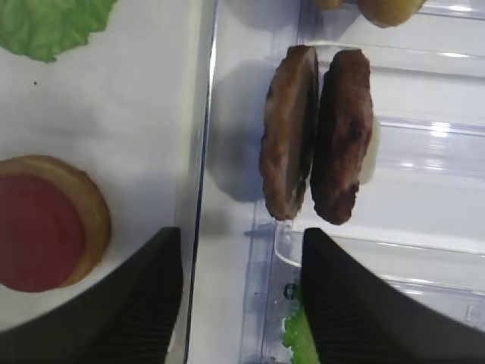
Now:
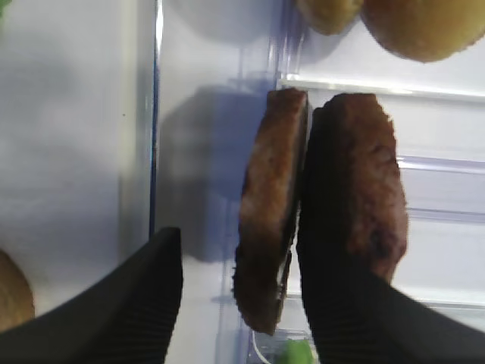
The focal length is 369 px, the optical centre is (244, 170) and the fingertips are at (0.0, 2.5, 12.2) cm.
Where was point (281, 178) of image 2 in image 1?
[290, 87]
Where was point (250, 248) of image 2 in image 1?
[271, 133]
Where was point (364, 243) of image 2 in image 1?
[344, 131]
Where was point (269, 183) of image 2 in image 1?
[283, 90]
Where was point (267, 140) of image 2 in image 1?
[284, 68]
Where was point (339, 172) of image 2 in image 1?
[332, 94]
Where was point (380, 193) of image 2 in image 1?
[355, 97]
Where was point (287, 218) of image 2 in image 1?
[296, 119]
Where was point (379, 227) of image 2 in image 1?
[353, 119]
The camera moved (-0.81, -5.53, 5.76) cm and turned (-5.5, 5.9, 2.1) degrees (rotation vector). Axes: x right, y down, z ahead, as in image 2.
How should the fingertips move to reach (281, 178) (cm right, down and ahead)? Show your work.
Same point in image 1: (290, 87)
Lens distortion: small
Without the rotation = (290, 87) rotated by (5.5, -5.9, -2.1) degrees = (249, 49)
Shift in y = 49 - 178 = -129 px
Pixels from centre = 49 - 170 = -121 px
Depth = (focal length * move down - pixels from centre * move ahead) / shift = (369 * (-5.53) - (-121) * 5.76) / (-129) = (-2040.57 - (-696.96)) / (-129) = -1343.61 / (-129) = 10.4 cm
Right of the camera = (x - centre x) * depth / focal length = (281 - 244) * 10.4 / 369 = 1.0 cm
Down from the camera = (y - centre y) * depth / focal length = (178 - 170) * 10.4 / 369 = 0.2 cm
Offset = (right, down, depth) - fingertips = (1.0, 0.2, 10.4) - (0.0, 2.5, 12.2) = (1.0, -2.3, -1.8) cm
Would the fingertips close on that exact spot? no
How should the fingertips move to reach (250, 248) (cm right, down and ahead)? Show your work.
Same point in image 1: (271, 133)
Lens distortion: small
Without the rotation = (271, 133) rotated by (5.5, -5.9, -2.1) degrees = (231, 97)
Shift in y = 97 - 248 = -151 px
Pixels from centre = 97 - 170 = -73 px
Depth = (focal length * move down - pixels from centre * move ahead) / shift = (369 * (-5.53) - (-73) * 5.76) / (-151) = (-2040.57 - (-420.48)) / (-151) = -1620.09 / (-151) = 10.7 cm
Right of the camera = (x - centre x) * depth / focal length = (250 - 244) * 10.7 / 369 = 0.2 cm
Down from the camera = (y - centre y) * depth / focal length = (248 - 170) * 10.7 / 369 = 2.3 cm
Offset = (right, down, depth) - fingertips = (0.2, 2.3, 10.7) - (0.0, 2.5, 12.2) = (0.2, -0.2, -1.5) cm
Would the fingertips close on that exact spot? yes
